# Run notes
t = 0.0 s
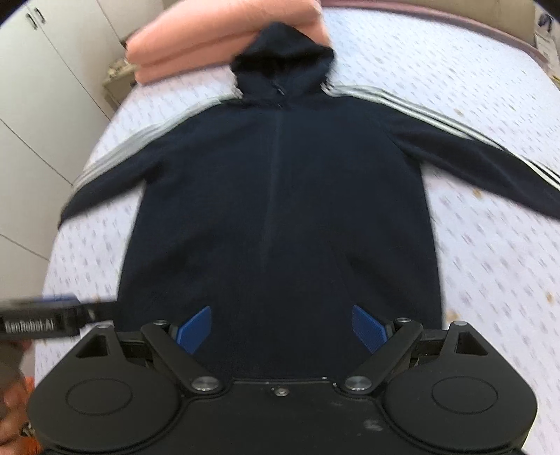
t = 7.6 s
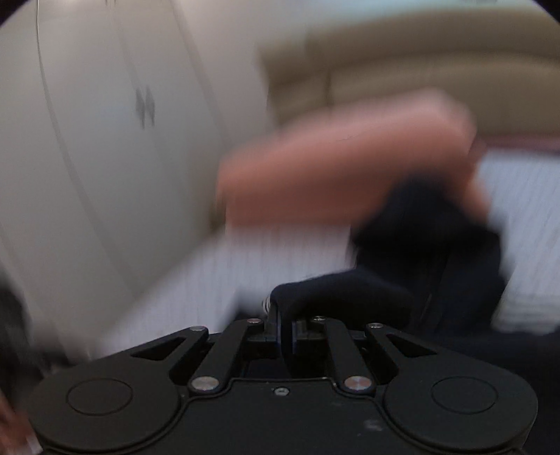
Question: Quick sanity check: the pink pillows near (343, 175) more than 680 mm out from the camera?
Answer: No

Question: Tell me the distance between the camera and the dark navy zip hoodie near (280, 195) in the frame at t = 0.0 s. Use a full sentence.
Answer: The depth of the dark navy zip hoodie near (280, 195) in the frame at t = 0.0 s is 382 mm.

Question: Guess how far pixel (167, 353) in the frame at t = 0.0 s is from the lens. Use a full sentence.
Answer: Seen from the camera, pixel (167, 353) in the frame at t = 0.0 s lies at a depth of 66 mm.

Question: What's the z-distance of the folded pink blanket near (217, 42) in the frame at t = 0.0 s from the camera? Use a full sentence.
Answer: The distance between the lens and the folded pink blanket near (217, 42) in the frame at t = 0.0 s is 539 mm.

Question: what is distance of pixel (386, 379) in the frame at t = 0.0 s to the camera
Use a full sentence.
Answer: The range from the camera to pixel (386, 379) in the frame at t = 0.0 s is 58 mm.

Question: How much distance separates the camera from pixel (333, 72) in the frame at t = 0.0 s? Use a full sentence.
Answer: Relative to the camera, pixel (333, 72) in the frame at t = 0.0 s sits at a depth of 514 mm.

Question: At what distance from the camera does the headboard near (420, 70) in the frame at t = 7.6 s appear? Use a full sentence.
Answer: The headboard near (420, 70) in the frame at t = 7.6 s sits 665 mm from the camera.

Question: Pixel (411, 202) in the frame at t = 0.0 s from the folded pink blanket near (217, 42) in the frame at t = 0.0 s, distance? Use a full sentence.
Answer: Pixel (411, 202) in the frame at t = 0.0 s and the folded pink blanket near (217, 42) in the frame at t = 0.0 s are 642 mm apart.

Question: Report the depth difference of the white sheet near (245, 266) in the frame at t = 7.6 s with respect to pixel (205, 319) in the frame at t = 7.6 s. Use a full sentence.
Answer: The difference in camera distance, the white sheet near (245, 266) in the frame at t = 7.6 s minus pixel (205, 319) in the frame at t = 7.6 s, is 108 mm.

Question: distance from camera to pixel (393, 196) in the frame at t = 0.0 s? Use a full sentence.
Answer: Pixel (393, 196) in the frame at t = 0.0 s has a depth from the camera of 346 mm.

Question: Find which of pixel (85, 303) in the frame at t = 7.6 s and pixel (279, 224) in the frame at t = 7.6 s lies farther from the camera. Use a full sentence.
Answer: Between pixel (85, 303) in the frame at t = 7.6 s and pixel (279, 224) in the frame at t = 7.6 s, the one lying at greater depth is pixel (85, 303) in the frame at t = 7.6 s.

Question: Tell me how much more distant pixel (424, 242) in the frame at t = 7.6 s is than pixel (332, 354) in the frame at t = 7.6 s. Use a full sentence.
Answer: The camera's distance to pixel (424, 242) in the frame at t = 7.6 s is greater than its distance to pixel (332, 354) in the frame at t = 7.6 s by 226 mm.

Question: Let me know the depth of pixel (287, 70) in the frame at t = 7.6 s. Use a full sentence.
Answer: The photo places pixel (287, 70) in the frame at t = 7.6 s at a depth of 894 mm.

